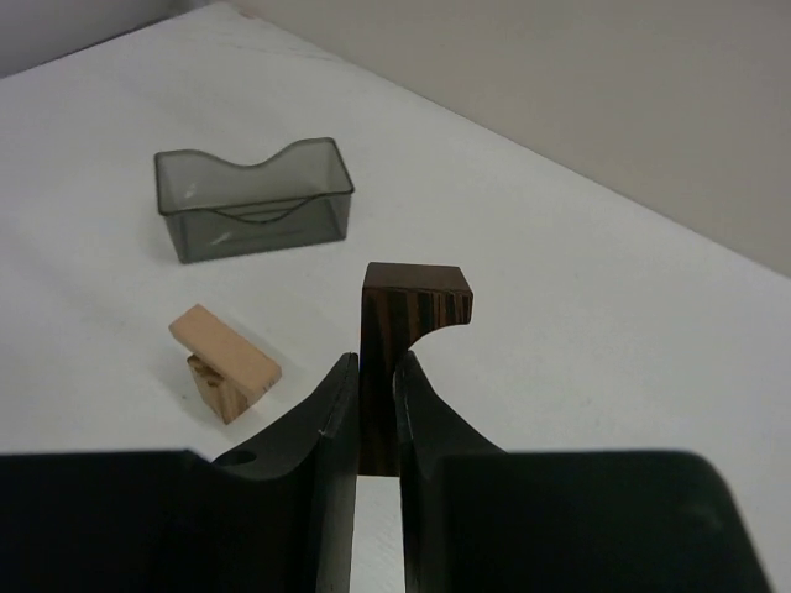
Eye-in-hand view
Prompt: Is the dark notched block near x=410, y=302's pixel column index in the image higher than the light tan wooden block near x=229, y=355's?
Response: yes

Prompt: Sliding the light tan wooden block near x=229, y=355 straight sideways out of the frame, which way is the shorter trip, left or right?
Response: left

Prompt: In a depth map coloured red for near and blue for far, would the light tan wooden block near x=229, y=355 be bluer than the dark notched block near x=410, y=302?
Response: yes

Prompt: Which of the dark notched block near x=410, y=302 or the light tan wooden block near x=229, y=355 would a ball rolled straight from the camera at constant speed take longer to hit, if aimed at each in turn?
Response: the light tan wooden block

